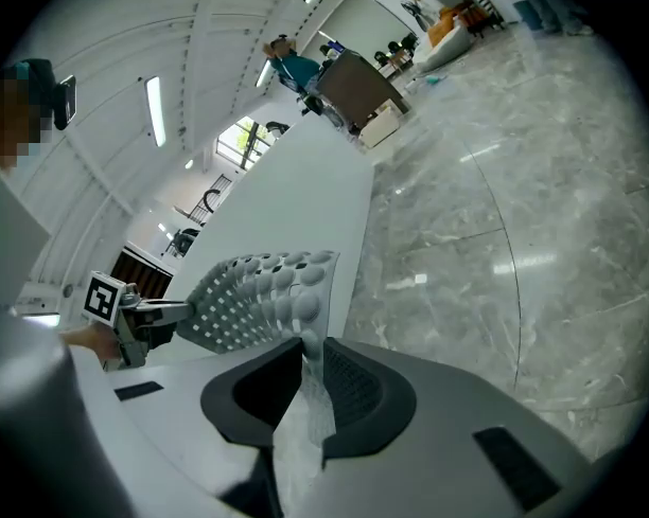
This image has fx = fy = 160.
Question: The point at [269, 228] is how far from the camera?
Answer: About 49 centimetres from the camera.

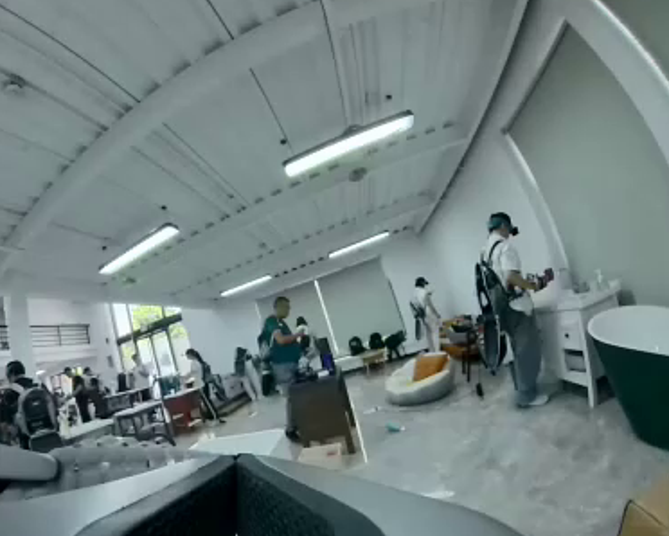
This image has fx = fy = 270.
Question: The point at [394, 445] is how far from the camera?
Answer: About 225 centimetres from the camera.

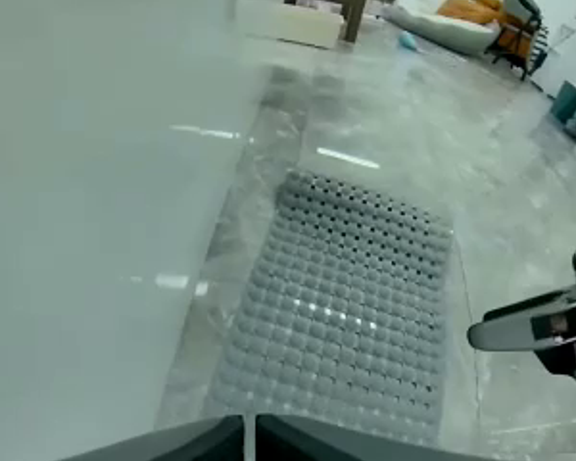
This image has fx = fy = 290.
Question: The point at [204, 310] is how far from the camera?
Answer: About 43 centimetres from the camera.

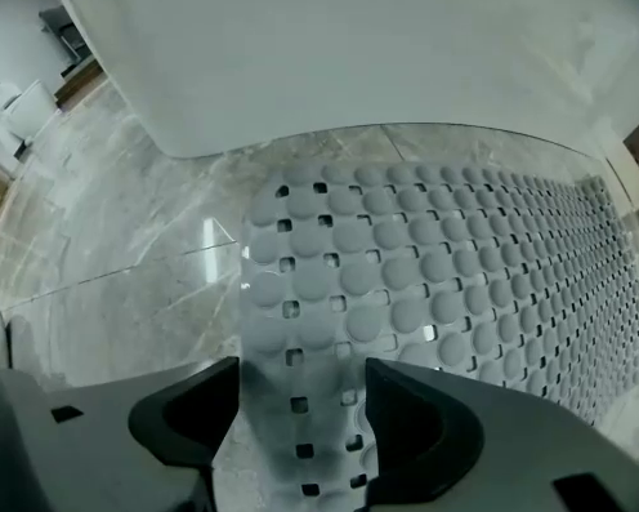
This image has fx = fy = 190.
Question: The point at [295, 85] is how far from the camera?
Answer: About 14 centimetres from the camera.

